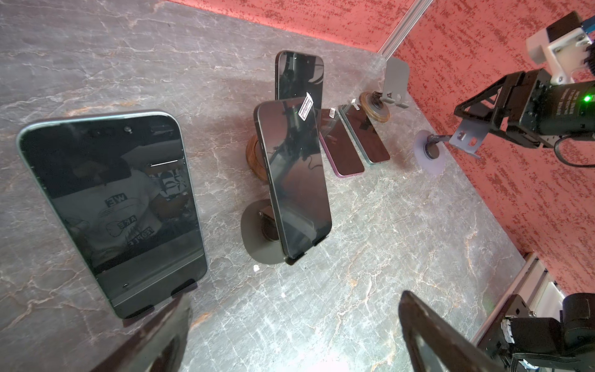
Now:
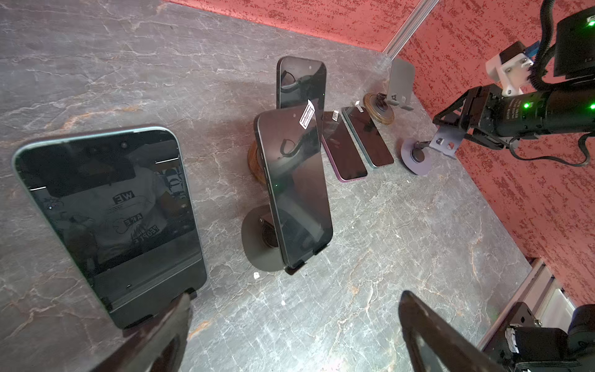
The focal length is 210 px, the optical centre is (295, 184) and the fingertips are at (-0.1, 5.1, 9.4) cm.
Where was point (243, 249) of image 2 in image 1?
[242, 242]
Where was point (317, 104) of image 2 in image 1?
[316, 98]
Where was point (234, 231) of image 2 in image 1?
[233, 225]
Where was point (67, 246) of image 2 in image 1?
[71, 235]
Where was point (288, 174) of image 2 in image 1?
[287, 165]
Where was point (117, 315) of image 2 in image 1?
[117, 309]
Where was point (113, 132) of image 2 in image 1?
[116, 116]
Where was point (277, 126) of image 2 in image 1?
[276, 117]
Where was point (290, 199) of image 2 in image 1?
[290, 190]
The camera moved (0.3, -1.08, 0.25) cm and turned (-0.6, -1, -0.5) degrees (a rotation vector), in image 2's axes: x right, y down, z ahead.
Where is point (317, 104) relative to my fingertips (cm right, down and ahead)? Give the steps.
In image 1: (316, 98)
Lens distortion: small
Corrected for the turn = (316, 98) rotated by (0.6, 1, 0.5) degrees = (321, 95)
Shift in y = 95 - 104 = -9 px, too small to triangulate
Estimated depth ≈ 27.4 cm
Right of the camera ≈ 2.9 cm
Down from the camera ≈ -9.8 cm
Offset = (right, down, depth) - fingertips = (2.9, -9.8, 27.4) - (-0.1, 5.1, 9.4) = (3.0, -14.9, 18.0) cm
Between the fingers? no
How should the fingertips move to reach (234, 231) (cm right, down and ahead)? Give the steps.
In image 1: (233, 225)
Lens distortion: small
Corrected for the turn = (233, 225) rotated by (0.6, 1, 0.5) degrees = (237, 222)
Shift in y = 222 - 231 = -9 px, too small to triangulate
Estimated depth ≈ 26.1 cm
Right of the camera ≈ -7.6 cm
Down from the camera ≈ 5.5 cm
Offset = (right, down, depth) - fingertips = (-7.6, 5.5, 26.1) - (-0.1, 5.1, 9.4) = (-7.5, 0.4, 16.7) cm
Between the fingers? no
